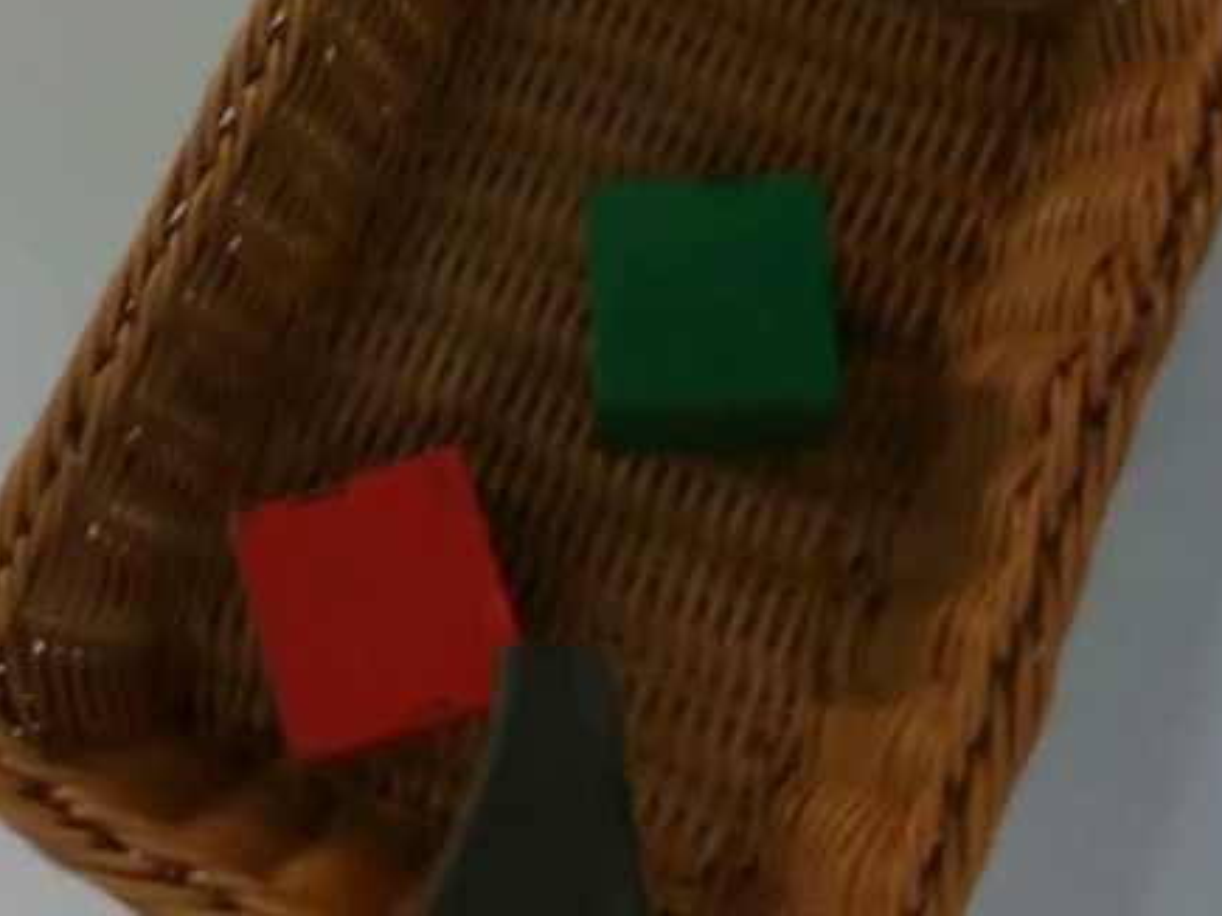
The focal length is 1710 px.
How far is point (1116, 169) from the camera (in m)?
0.360
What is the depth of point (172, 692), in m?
0.381
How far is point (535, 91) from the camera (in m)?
0.412
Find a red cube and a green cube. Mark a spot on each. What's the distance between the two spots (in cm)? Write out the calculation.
Red cube: pixel (372, 577), depth: about 33.4 cm
Green cube: pixel (709, 271), depth: about 34.3 cm
Offset across the image: about 9.0 cm
Depth offset = 34.3 - 33.4 = 0.9 cm
Straight-line distance = sqrt(offset across the image^2 + depth offset^2) = sqrt(9.0^2 + 0.9^2) = 9.0 cm
